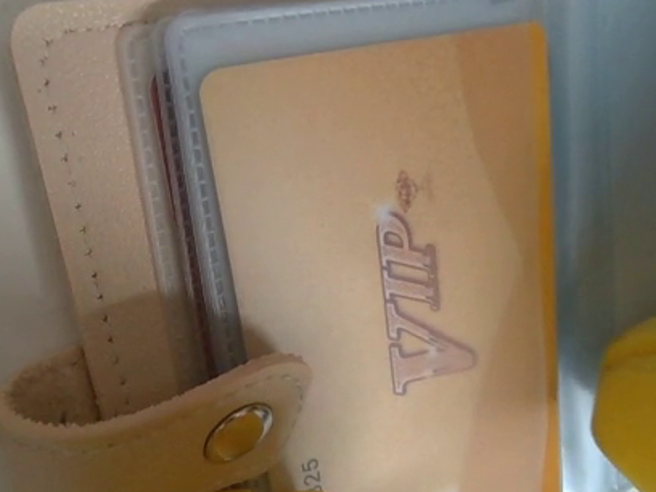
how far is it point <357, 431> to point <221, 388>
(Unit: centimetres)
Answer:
2.8 centimetres
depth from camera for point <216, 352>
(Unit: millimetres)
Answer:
About 82 millimetres.
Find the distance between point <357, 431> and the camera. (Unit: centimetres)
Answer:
Estimated at 9.3 centimetres.
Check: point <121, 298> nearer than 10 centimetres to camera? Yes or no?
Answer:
Yes
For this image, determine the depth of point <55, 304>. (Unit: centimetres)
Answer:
That's 7.8 centimetres.
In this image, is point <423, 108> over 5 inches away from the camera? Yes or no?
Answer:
No
